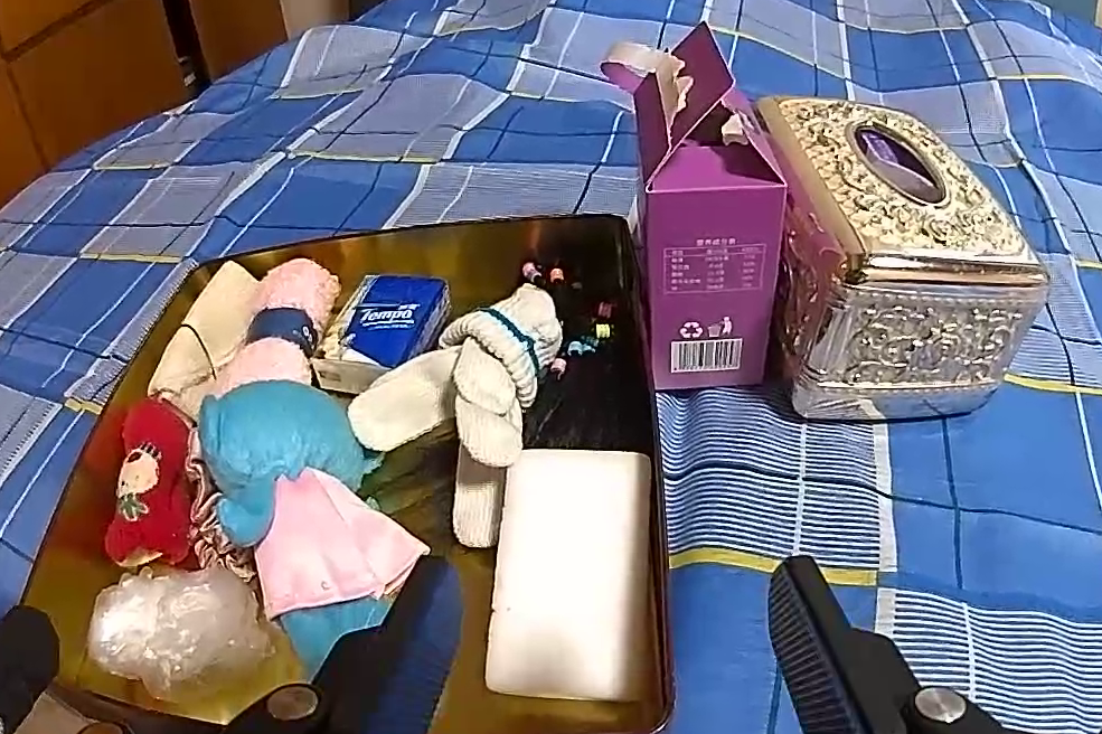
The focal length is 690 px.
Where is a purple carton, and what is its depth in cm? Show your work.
Pixel: (714, 242)
Edge pixels: (637, 209), (788, 203)
Apparent span = √((788 - 637)² + (209 - 203)²) = 151 px
Real span ≈ 6.4 cm
Depth = focal length × real span / apparent span = 690 × 6.4 / 151 = 29.2 cm
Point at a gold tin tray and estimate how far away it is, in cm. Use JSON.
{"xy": [647, 320], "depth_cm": 32.2}
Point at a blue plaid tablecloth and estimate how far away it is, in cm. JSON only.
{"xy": [1077, 499], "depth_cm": 29.4}
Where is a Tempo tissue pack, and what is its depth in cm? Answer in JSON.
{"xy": [395, 320], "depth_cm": 34.5}
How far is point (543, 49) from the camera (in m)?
0.66
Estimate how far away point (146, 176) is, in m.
0.59
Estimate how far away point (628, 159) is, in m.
0.51
